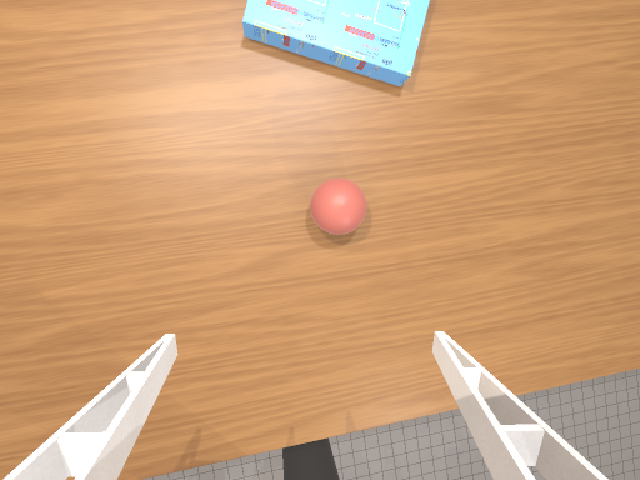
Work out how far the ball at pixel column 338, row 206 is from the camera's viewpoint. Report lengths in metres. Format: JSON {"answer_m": 0.414}
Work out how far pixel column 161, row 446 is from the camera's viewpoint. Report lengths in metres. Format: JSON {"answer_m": 0.469}
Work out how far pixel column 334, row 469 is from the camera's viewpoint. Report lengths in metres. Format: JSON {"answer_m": 0.609}
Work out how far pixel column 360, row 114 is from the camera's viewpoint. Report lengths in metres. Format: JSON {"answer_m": 0.478}
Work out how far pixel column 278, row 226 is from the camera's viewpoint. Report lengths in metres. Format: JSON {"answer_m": 0.473}
